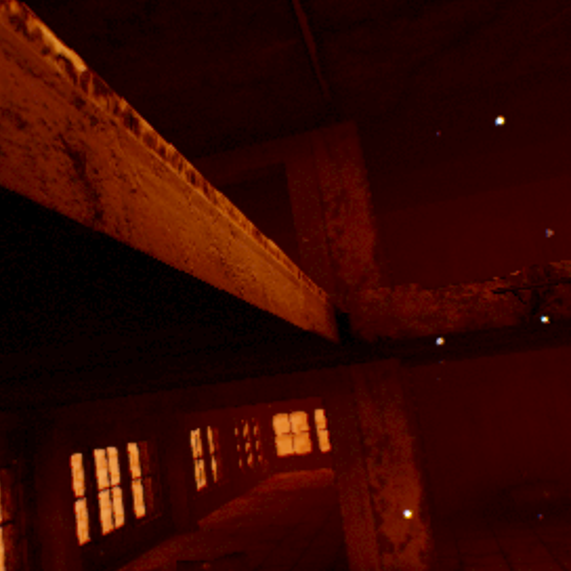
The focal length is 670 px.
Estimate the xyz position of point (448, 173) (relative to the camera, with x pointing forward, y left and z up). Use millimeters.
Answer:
(11652, -2571, 1849)

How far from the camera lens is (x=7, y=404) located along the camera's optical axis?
6.72 meters

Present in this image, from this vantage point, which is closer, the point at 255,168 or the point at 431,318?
the point at 431,318

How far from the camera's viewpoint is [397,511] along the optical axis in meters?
7.97

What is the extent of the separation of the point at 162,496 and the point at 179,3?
1043cm

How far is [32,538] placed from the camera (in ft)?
28.5

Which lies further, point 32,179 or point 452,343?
point 452,343

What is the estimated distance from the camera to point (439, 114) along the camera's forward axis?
9.03 metres

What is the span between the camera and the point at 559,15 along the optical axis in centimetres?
691

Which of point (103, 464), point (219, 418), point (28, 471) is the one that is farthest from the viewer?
point (103, 464)

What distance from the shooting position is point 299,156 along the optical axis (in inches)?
345

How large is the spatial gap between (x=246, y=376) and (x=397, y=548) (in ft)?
8.46

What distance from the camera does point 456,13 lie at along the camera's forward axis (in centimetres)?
669

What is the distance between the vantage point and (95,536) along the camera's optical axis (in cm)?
1050

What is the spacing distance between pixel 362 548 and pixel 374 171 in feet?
18.6

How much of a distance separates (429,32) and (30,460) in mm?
7211

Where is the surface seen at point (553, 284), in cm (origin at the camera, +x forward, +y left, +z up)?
(476, -171, 0)

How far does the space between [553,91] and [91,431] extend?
27.4 feet

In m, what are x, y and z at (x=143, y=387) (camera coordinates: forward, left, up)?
(7.08, 1.56, -1.10)

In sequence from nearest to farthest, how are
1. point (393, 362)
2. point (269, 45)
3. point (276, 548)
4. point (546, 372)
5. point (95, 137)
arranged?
1. point (95, 137)
2. point (269, 45)
3. point (393, 362)
4. point (276, 548)
5. point (546, 372)

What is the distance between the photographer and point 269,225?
13.1m

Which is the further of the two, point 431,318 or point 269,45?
point 269,45

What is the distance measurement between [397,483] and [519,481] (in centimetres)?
536
